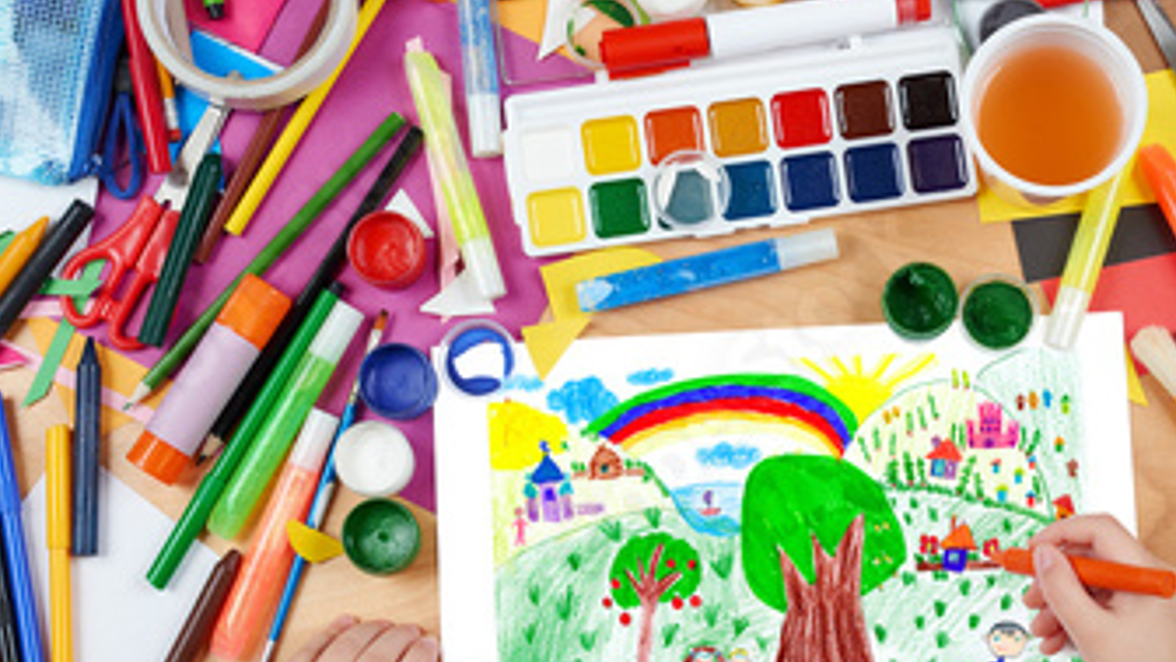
(1) How much is the distance from the watercolor paint set at (740,145) to point (162,180) (centimeters)?
Solution: approximately 25.1 cm
(2) How far does the camera sit from point (162,180) (centimeters)?
Solution: approximately 81.9 cm
(3) Camera-to-blue pencil at (19,562) range (centimeters)?
Solution: approximately 80.5 cm
(4) Would you say the watercolor paint set at (740,145) lies more than 39 cm from where the camera is? Reply YES or NO.
Solution: YES
(5) is point (845,415) closer than 40 cm to the camera
Reply YES or NO.
Solution: NO
